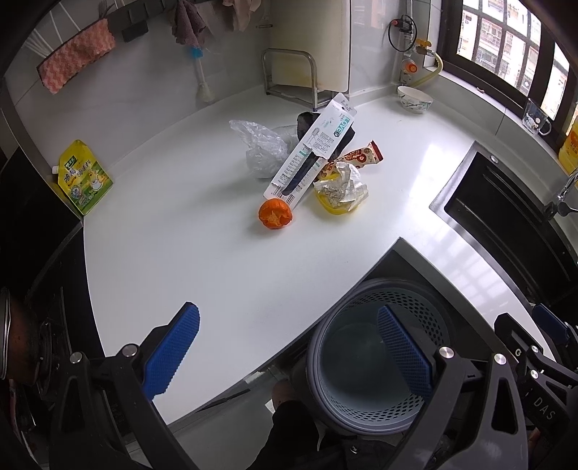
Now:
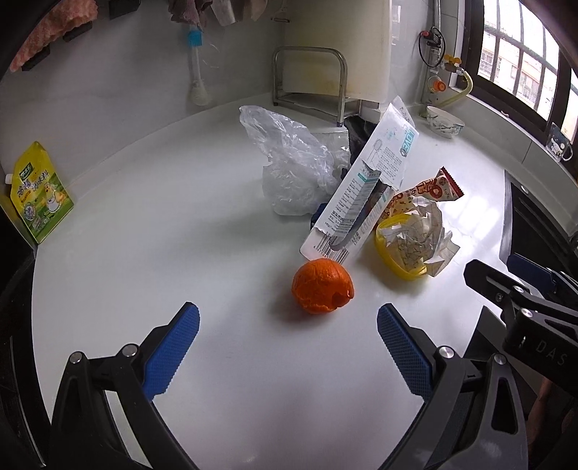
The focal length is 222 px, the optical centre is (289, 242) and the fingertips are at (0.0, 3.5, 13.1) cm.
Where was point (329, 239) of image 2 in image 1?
[281, 189]
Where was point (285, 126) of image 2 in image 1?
[254, 130]
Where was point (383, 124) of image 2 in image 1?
[322, 116]
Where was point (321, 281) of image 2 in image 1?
[271, 209]
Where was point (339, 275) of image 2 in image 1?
[280, 206]
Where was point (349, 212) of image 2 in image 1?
[292, 173]
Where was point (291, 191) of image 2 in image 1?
[261, 164]
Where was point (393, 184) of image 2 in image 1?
[325, 155]
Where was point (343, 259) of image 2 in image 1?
[291, 200]
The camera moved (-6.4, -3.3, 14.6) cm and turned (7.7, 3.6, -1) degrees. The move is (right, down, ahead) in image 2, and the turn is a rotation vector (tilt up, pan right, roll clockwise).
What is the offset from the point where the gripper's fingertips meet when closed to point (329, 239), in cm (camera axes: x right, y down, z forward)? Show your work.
Same point in image 1: (281, 189)
Lens distortion: small
With the camera's turn undone = (281, 189) rotated by (-7.7, -3.6, 1) degrees = (268, 219)
Shift in x = 268 - 329 = -61 px
Pixels from centre = 268 - 289 = -21 px
Depth = (focal length · move right - pixels from centre · move ahead) / shift = (222 · (-6.4) - (-21) · 14.6) / (-61) = (-1420.8 - (-306.6)) / (-61) = -1114.2 / (-61) = 18.3 cm
Right of the camera = (x - centre x) · depth / focal length = (329 - 289) · 18.3 / 222 = 3.3 cm
Down from the camera = (y - centre y) · depth / focal length = (239 - 242) · 18.3 / 222 = -0.2 cm
Offset = (right, down, depth) - fingertips = (3.3, -0.2, 18.3) - (0.0, 3.5, 13.1) = (3.3, -3.7, 5.2) cm
Would the fingertips close on that exact spot? no
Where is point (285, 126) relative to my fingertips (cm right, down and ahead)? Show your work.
Same point in image 1: (254, 130)
Lens distortion: too large to triangulate
Estimated depth ≈ 15.9 cm
Right of the camera ≈ -0.3 cm
Down from the camera ≈ -9.2 cm
Offset = (right, down, depth) - fingertips = (-0.3, -9.2, 15.9) - (0.0, 3.5, 13.1) = (-0.3, -12.7, 2.8) cm
Would the fingertips close on that exact spot? no
